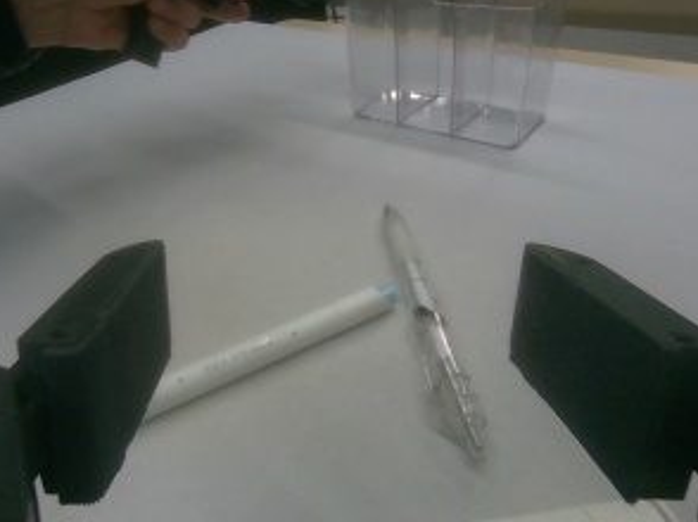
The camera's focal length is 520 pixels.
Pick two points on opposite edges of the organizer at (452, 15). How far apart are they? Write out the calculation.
Actual size ≈ 13.1 cm
Edges: (350, 49), (554, 49)
Size in the image = 554 - 350 = 204 px
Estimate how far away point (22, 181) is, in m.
0.38
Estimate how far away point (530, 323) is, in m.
0.09
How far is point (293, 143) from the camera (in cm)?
37.3
